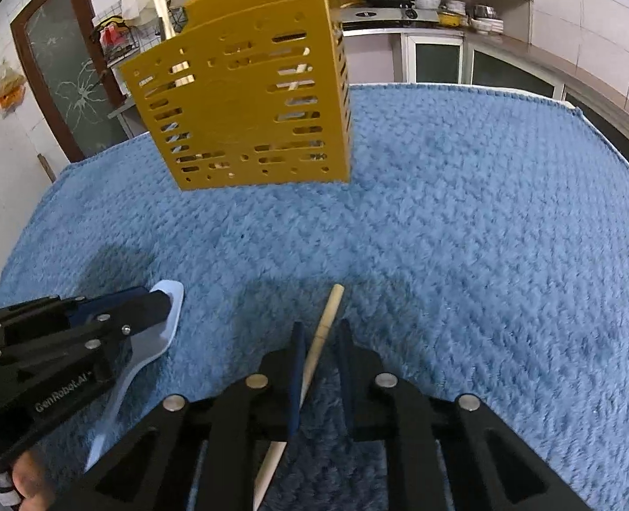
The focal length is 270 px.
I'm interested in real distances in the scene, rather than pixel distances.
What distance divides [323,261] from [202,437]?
10.7cm

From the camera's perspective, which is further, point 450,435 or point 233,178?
point 233,178

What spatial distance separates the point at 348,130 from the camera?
0.603 ft

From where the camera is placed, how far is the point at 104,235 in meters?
0.208

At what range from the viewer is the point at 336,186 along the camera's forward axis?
0.186 m

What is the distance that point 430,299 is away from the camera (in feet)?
0.410

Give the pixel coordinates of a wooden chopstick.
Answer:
(318,344)

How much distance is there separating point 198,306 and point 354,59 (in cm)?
112.6

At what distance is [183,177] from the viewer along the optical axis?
0.208m

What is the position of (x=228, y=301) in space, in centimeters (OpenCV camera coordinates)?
(-4.7, 2.5, 14.3)

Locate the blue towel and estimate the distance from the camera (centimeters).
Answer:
(473, 232), 14.4 centimeters

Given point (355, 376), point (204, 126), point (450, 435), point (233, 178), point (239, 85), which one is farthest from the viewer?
point (233, 178)

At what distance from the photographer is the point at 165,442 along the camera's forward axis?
50 millimetres

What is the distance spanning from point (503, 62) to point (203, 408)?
1242 mm

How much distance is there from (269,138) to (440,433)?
0.597ft

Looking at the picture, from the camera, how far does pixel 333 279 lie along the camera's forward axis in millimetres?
141

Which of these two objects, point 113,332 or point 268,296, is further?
point 268,296

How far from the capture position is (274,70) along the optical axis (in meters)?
0.130

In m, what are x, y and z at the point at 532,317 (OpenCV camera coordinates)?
(0.113, 0.032, 0.106)
